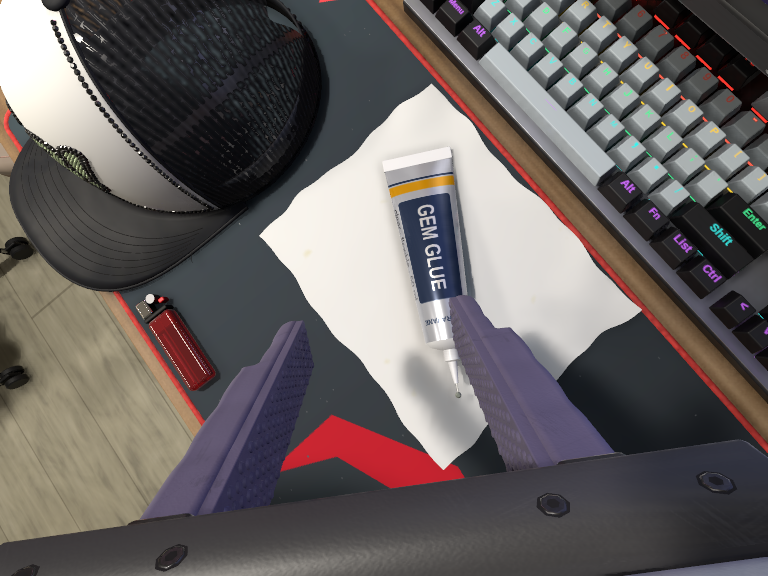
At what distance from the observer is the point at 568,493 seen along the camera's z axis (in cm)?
6.8

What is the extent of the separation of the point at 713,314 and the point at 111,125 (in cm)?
37.3

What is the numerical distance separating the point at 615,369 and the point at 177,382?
0.313 metres

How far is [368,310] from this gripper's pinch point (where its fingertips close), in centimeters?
11.1

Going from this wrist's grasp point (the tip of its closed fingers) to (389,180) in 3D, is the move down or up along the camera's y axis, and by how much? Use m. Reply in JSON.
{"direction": "up", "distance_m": 0.098}

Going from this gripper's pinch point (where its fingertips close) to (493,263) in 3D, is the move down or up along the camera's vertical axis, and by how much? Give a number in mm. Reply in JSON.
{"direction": "up", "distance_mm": 38}

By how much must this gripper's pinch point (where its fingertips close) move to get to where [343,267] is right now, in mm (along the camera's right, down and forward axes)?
(-28, -36, 116)

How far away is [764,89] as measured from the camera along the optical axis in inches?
10.88

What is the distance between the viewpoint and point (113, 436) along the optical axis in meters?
1.146

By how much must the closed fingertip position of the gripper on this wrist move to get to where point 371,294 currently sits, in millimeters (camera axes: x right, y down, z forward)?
(-7, -16, 111)

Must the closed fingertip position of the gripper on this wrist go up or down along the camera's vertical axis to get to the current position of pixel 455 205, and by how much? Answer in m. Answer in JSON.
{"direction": "up", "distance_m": 0.078}

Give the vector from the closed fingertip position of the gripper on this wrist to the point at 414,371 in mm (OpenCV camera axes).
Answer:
(23, 38, 103)

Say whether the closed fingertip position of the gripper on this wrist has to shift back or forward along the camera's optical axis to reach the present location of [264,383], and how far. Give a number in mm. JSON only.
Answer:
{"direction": "back", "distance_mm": 61}

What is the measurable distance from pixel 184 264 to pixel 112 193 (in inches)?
2.68

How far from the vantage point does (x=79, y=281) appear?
33.8 cm

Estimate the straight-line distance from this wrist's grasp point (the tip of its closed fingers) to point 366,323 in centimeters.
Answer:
11.1

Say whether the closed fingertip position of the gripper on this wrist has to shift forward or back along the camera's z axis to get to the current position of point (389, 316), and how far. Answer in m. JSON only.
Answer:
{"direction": "forward", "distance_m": 0.108}

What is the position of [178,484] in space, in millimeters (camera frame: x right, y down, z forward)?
(-47, 45, 101)

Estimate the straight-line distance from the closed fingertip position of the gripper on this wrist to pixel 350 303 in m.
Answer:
0.115

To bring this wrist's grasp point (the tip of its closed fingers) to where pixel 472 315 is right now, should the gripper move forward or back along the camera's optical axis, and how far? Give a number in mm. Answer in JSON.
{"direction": "back", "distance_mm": 32}
